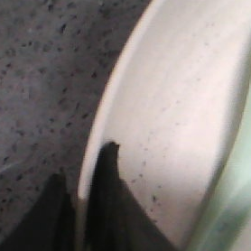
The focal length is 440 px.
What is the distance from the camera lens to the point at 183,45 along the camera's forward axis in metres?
0.156

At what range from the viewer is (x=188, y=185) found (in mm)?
169

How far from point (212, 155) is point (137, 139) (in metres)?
0.035

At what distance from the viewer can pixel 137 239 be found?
8.7 centimetres

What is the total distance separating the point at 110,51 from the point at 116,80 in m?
0.030

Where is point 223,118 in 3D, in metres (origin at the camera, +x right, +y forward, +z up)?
(0.037, 0.172, 0.003)

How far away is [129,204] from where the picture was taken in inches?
3.96

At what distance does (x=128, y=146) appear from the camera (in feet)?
0.497

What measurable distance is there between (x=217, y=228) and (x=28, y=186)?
0.073 meters

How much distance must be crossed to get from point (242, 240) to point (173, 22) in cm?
8.9

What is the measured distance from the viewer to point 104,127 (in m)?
0.139

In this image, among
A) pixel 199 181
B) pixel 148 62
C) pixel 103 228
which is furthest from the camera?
pixel 199 181

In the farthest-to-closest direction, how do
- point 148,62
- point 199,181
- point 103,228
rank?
1. point 199,181
2. point 148,62
3. point 103,228

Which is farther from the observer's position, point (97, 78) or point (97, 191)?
point (97, 78)

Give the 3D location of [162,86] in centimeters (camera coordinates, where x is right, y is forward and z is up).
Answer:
(1.3, 15.5, 1.4)

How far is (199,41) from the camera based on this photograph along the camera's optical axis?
0.160 metres

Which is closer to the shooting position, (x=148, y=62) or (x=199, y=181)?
(x=148, y=62)

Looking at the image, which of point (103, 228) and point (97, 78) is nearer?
point (103, 228)

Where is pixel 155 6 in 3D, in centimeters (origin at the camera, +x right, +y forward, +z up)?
(0.9, 13.9, 3.8)

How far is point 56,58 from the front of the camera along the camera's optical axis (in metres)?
0.158

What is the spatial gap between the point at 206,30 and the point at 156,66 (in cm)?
2.5

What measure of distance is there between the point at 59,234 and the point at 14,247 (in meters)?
0.013

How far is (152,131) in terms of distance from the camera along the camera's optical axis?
6.16 inches
